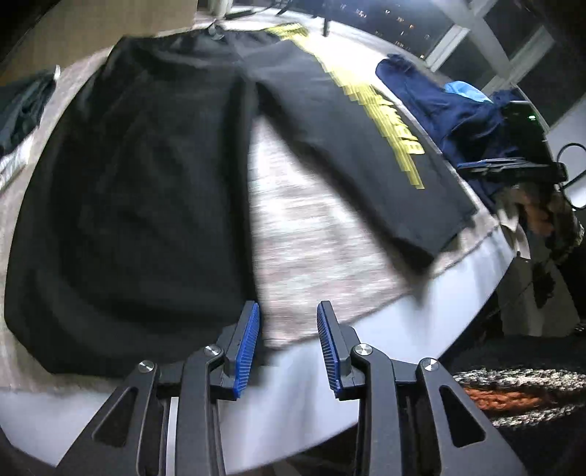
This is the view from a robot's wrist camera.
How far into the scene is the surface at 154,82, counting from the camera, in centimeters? About 15.7 cm.
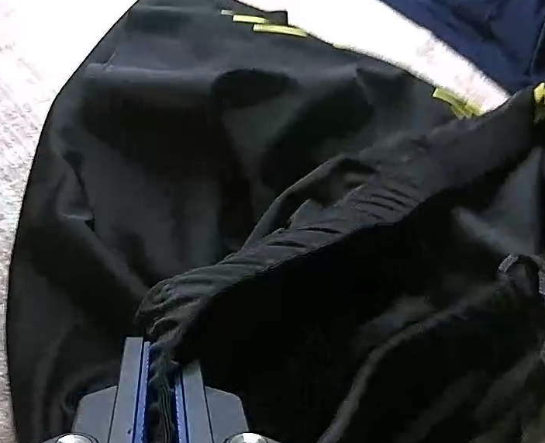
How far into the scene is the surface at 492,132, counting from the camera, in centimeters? About 24.2 cm.
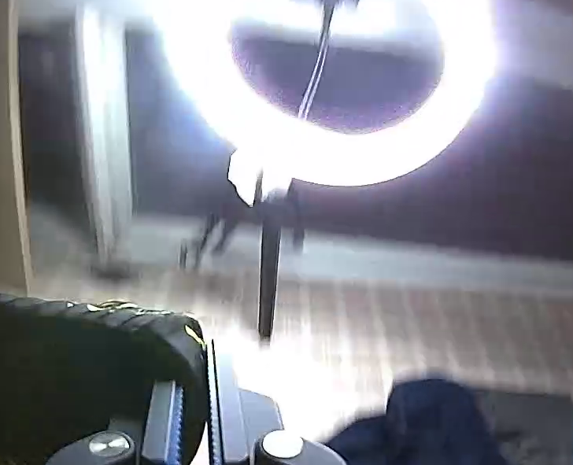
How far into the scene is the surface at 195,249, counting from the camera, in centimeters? About 70.3 cm.
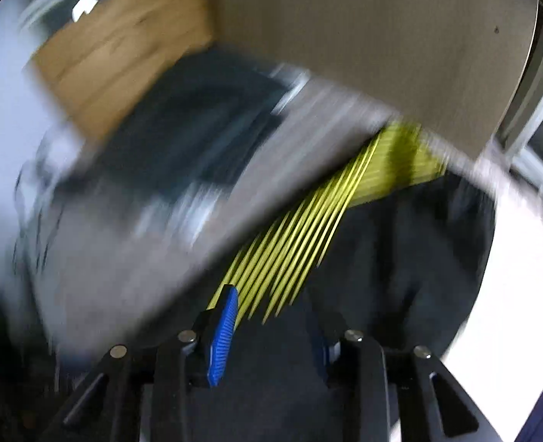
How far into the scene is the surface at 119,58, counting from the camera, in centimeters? About 31.9 cm.
